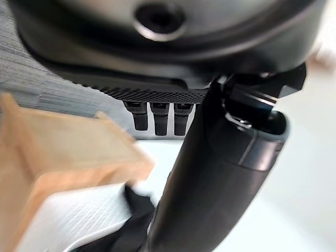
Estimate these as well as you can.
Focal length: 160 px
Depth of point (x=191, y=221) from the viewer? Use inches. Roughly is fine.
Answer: ~3 in.
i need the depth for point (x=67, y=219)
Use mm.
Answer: ~334 mm.
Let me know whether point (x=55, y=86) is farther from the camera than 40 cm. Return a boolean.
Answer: True
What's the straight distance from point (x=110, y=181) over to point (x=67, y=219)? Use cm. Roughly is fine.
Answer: ~15 cm.
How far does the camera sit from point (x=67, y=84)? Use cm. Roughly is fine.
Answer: ~60 cm.
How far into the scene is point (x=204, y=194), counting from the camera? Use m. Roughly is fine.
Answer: ~0.06 m.
